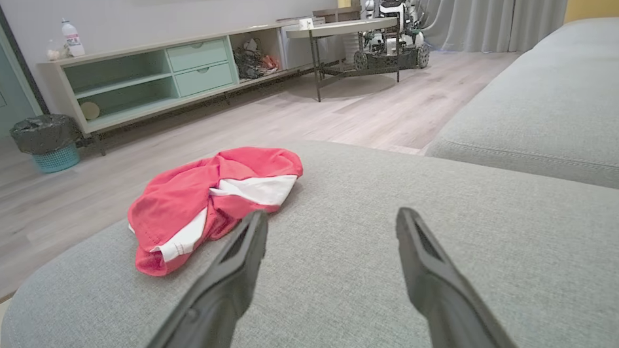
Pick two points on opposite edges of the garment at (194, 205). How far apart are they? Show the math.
Actual size ≈ 19.7 cm
Edge pixels: (137, 239), (289, 151)
Size in the image = √((289 − 137)² + (239 − 151)²) = 176 px
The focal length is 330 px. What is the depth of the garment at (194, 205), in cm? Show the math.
Distance from the camera = focal length × actual size / size in the image = 330 × 19.7 / 176 = 36.9 cm
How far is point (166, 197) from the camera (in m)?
0.350
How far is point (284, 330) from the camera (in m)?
0.232
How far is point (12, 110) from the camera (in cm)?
216.3
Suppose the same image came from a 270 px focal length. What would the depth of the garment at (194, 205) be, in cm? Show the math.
Distance from the camera = focal length × actual size / size in the image = 270 × 19.7 / 176 = 30.2 cm
